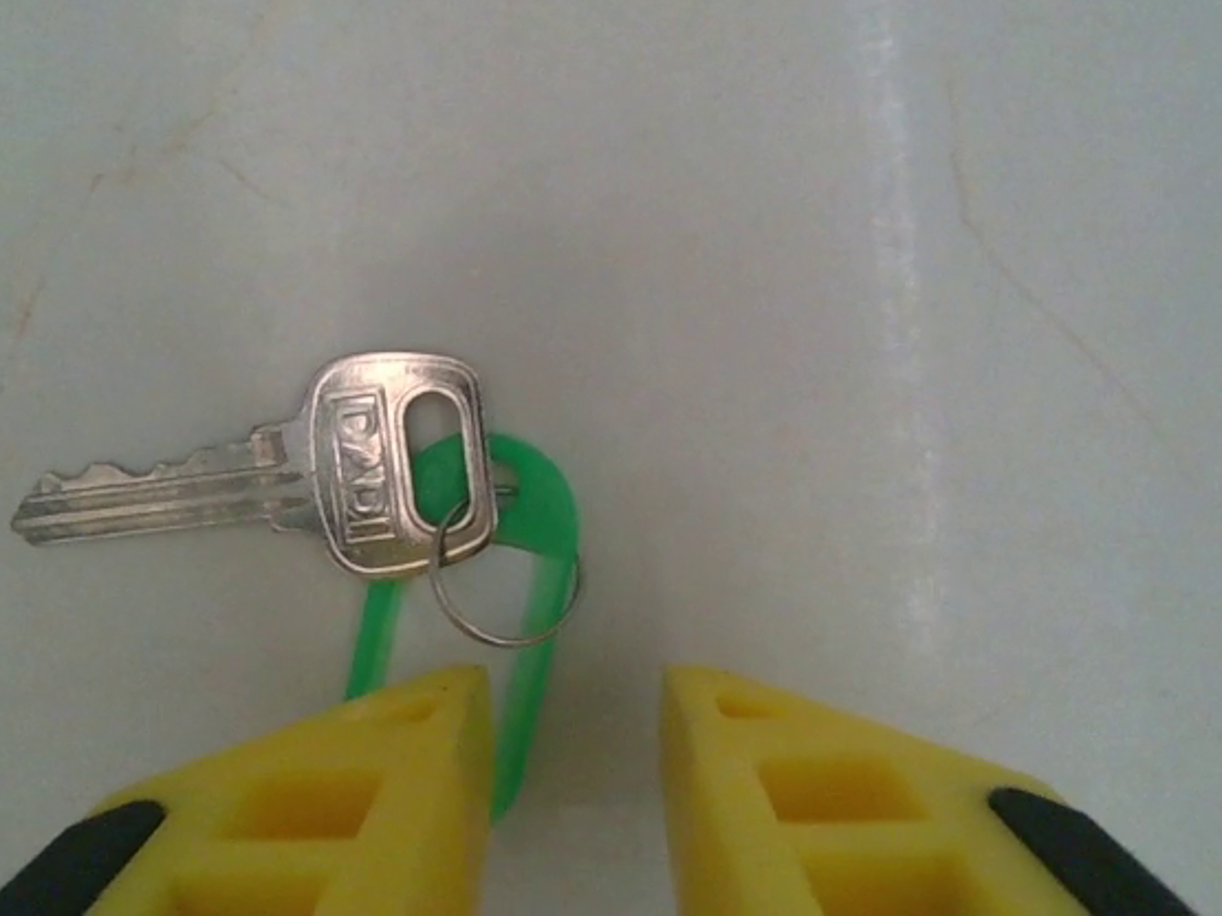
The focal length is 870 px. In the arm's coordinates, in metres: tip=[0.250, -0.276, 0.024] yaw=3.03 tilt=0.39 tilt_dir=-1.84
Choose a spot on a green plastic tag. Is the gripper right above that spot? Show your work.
Green plastic tag: at (540, 520)
Spot straight below the gripper: (572, 678)
Error right in the picture ≈ -0.003 m
Error up in the picture ≈ 0.020 m
Picture right, in the arm's axes = (cos(yaw), sin(yaw)) = (cos(3.03), sin(3.03)) = (-0.994, 0.111)
Picture up, in the arm's axes = (-sin(yaw), cos(yaw)) = (-0.111, -0.994)
Move = error right * picture right + error up * picture up = -0.003 * (-0.994, 0.111) + 0.020 * (-0.111, -0.994) = (0.001, -0.020) m
New position = tip + move = (0.250, -0.276) + (0.001, -0.020) = (0.251, -0.296) m
Distance to move = sqrt(0.001^2 + (-0.020)^2) = 0.02002 m
Lined up (within 0.02 m)? 0.02002 >= 0.02, so no
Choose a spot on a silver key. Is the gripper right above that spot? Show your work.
Silver key: at (324, 474)
Spot straight below the gripper: (572, 678)
Error right in the picture ≈ -0.027 m
Error up in the picture ≈ 0.026 m
Picture right, in the arm's axes = (cos(yaw), sin(yaw)) = (cos(3.03), sin(3.03)) = (-0.994, 0.111)
Picture up, in the arm's axes = (-sin(yaw), cos(yaw)) = (-0.111, -0.994)
Move = error right * picture right + error up * picture up = -0.027 * (-0.994, 0.111) + 0.026 * (-0.111, -0.994) = (0.024, -0.029) m
New position = tip + move = (0.250, -0.276) + (0.024, -0.029) = (0.274, -0.305) m
Distance to move = sqrt(0.024^2 + (-0.029)^2) = 0.038 m
Lined up (within 0.02 m)? 0.038 >= 0.02, so no
